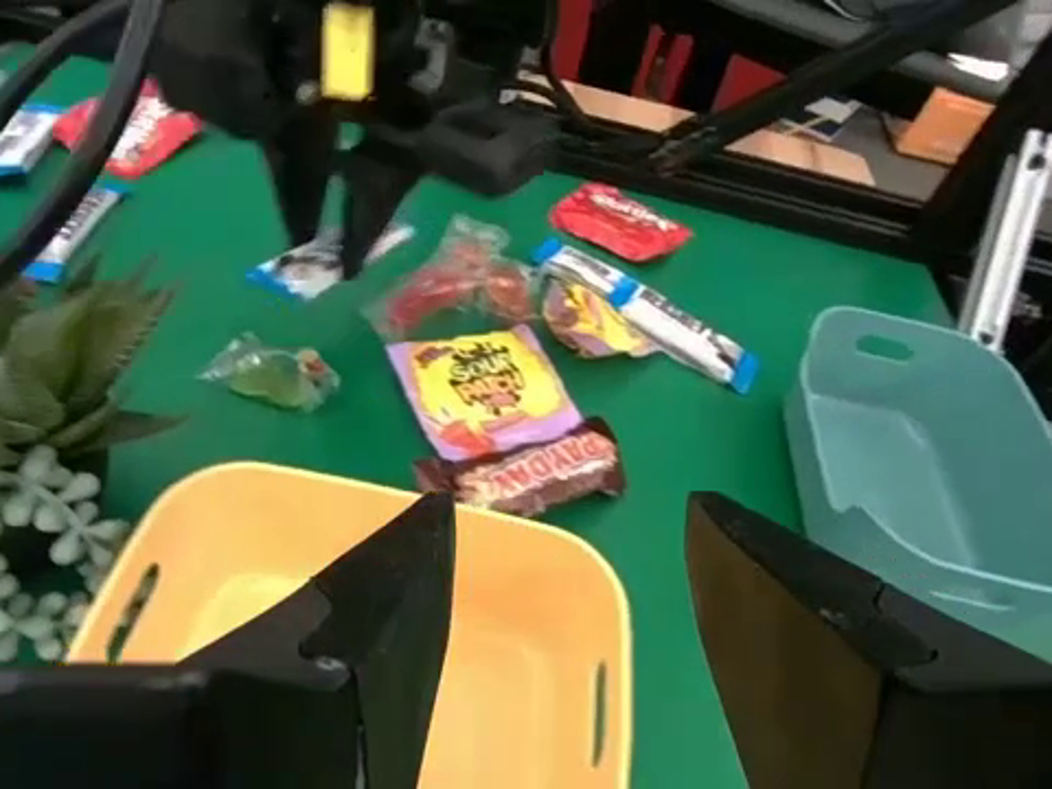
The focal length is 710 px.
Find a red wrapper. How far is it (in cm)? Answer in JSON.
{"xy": [597, 215], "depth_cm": 48.5}
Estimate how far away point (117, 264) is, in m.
0.383
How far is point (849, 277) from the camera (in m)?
0.497
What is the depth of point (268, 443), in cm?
31.9
